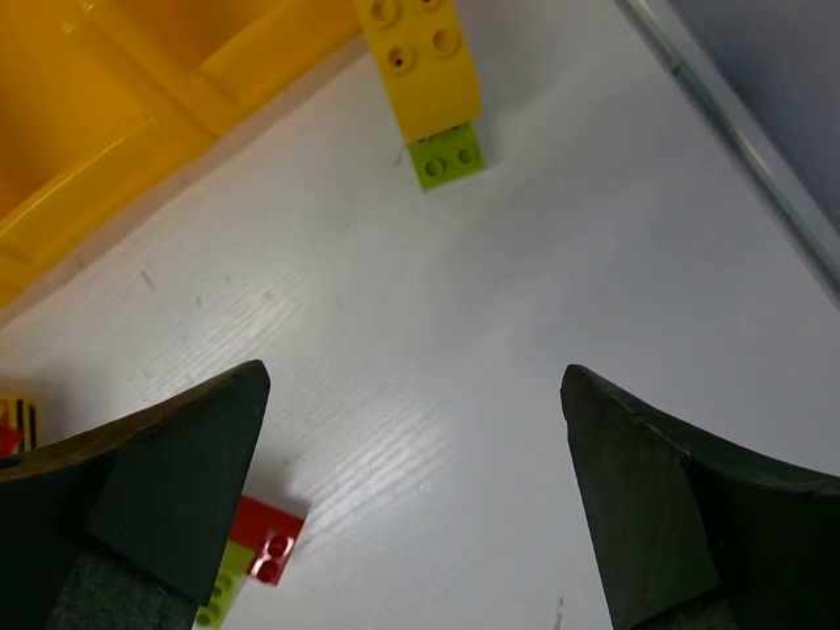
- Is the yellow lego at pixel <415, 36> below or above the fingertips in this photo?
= Above
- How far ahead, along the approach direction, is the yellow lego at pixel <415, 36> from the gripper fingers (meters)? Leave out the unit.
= 0.099
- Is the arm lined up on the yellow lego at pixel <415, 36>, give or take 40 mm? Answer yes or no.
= No
